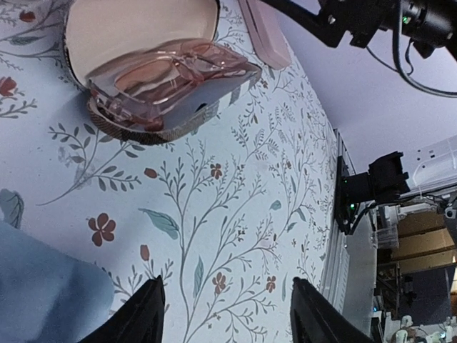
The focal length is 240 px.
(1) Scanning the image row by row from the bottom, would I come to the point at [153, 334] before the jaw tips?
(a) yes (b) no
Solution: (a) yes
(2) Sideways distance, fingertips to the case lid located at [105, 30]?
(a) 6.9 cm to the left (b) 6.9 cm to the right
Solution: (a) 6.9 cm to the left
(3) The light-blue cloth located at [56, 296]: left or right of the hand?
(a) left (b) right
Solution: (a) left
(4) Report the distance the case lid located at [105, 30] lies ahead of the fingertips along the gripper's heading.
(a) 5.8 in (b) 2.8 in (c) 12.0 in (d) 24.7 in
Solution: (b) 2.8 in
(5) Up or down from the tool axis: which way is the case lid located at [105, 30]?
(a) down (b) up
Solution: (b) up
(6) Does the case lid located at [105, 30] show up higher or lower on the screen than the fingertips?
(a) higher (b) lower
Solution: (a) higher
